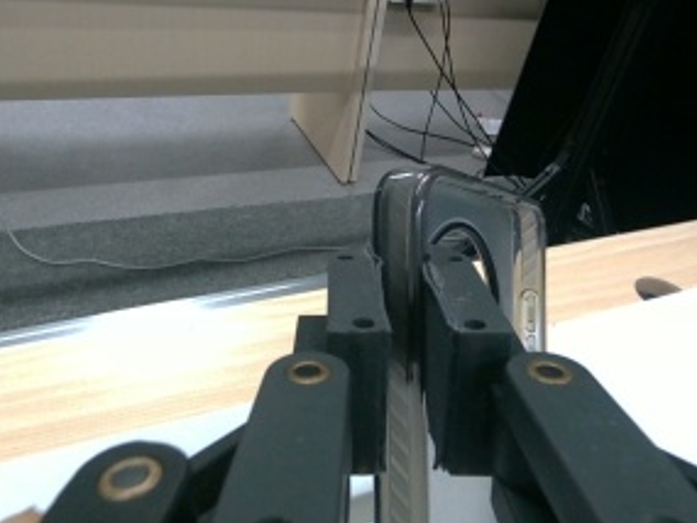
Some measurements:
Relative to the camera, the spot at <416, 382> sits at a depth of 10 cm.
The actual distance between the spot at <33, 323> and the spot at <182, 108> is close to 119 cm.
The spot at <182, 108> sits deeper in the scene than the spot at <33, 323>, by 92 cm.
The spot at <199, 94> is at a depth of 145 cm.
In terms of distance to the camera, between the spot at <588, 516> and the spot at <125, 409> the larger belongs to the spot at <125, 409>.
